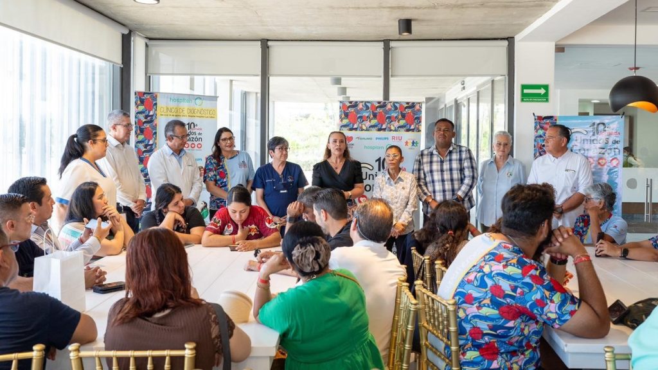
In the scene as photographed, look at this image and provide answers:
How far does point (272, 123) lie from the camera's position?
26.5 feet

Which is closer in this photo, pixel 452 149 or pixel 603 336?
pixel 603 336

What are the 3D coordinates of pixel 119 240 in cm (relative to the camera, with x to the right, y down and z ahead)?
(-140, 37, 402)

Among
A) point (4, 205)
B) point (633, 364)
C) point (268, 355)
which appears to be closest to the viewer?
point (633, 364)

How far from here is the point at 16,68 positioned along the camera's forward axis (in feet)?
16.8

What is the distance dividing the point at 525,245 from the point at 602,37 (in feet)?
19.1

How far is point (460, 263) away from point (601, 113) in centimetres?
562

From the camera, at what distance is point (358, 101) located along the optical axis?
729 cm

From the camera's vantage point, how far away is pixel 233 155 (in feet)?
21.9

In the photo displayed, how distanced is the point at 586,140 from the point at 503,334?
216 inches

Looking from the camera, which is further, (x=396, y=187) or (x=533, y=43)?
(x=533, y=43)

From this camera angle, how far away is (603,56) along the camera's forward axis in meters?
7.40

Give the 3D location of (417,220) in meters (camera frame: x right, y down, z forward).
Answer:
(1.14, 0.46, 7.76)

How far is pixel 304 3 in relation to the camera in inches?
238

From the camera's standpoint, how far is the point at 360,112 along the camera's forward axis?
7254 millimetres

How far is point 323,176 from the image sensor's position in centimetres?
615

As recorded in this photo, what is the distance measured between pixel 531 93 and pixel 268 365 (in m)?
6.20

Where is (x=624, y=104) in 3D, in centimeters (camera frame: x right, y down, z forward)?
(249, -68, 509)

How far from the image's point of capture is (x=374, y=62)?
7.86 m

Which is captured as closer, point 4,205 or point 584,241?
point 4,205

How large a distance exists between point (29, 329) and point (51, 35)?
450 cm

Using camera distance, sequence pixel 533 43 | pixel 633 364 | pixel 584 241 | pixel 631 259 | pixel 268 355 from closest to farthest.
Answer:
pixel 633 364, pixel 268 355, pixel 631 259, pixel 584 241, pixel 533 43

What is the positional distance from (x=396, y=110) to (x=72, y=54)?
11.9ft
